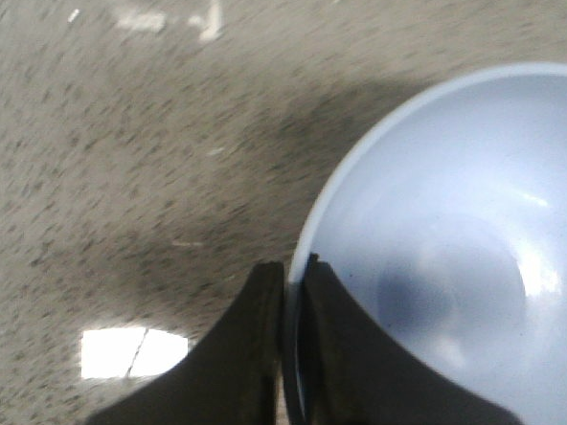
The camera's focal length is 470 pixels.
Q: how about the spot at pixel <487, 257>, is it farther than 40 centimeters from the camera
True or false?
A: False
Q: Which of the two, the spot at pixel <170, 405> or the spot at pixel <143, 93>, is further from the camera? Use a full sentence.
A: Seen from the camera, of the spot at pixel <170, 405> and the spot at pixel <143, 93> the further one is the spot at pixel <143, 93>.
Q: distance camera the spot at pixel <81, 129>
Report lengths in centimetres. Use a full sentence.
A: Along the camera's viewing axis, the spot at pixel <81, 129> is 19.5 centimeters out.
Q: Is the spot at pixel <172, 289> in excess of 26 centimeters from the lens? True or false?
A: False
